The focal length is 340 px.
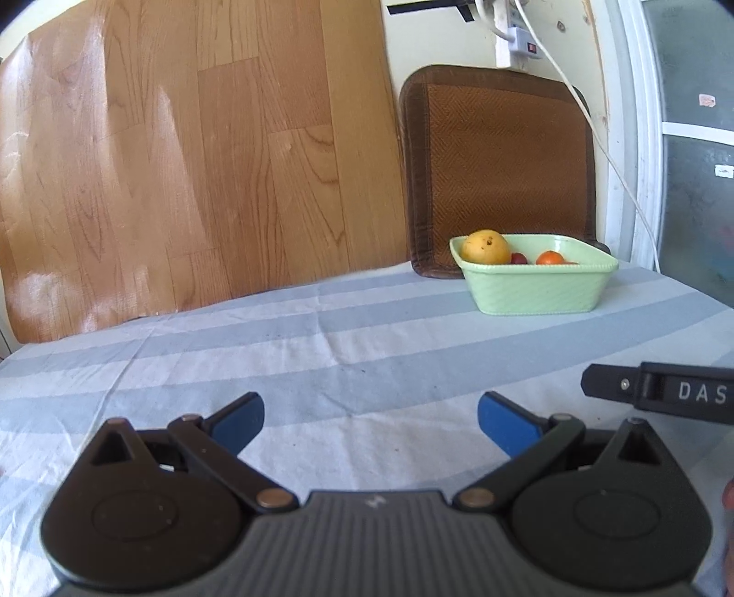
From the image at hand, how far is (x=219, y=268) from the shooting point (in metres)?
0.456

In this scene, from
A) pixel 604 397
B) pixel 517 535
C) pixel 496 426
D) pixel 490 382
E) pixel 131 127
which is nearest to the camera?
pixel 517 535

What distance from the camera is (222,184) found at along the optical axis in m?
0.414

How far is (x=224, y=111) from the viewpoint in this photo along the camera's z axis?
374 millimetres

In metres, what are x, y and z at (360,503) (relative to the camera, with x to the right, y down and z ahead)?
(-0.003, 0.035, 0.057)

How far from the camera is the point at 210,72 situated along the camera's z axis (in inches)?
13.50

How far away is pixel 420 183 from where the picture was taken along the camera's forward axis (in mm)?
460

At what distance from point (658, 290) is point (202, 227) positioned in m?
0.634

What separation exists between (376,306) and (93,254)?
458 mm

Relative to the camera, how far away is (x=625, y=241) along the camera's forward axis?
0.551 meters

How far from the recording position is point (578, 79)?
17.42 inches

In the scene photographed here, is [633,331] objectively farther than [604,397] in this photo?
Yes

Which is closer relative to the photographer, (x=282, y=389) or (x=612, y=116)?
(x=282, y=389)

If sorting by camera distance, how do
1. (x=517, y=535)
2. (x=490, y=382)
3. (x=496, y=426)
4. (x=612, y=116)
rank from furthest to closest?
(x=612, y=116), (x=490, y=382), (x=496, y=426), (x=517, y=535)

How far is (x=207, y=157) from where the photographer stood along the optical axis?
1.292 feet

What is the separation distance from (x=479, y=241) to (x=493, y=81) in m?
0.264

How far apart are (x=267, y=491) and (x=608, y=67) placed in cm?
79.7

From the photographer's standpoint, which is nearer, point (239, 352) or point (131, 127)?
point (239, 352)

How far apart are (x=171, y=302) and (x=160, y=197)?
0.517ft

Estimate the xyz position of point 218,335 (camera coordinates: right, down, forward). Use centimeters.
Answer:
(-17.1, 2.1, 34.5)

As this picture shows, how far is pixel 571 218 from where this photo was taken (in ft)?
1.758

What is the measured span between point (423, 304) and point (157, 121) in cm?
44.5

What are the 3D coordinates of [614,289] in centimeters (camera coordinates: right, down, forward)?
(30.2, -3.3, 35.5)
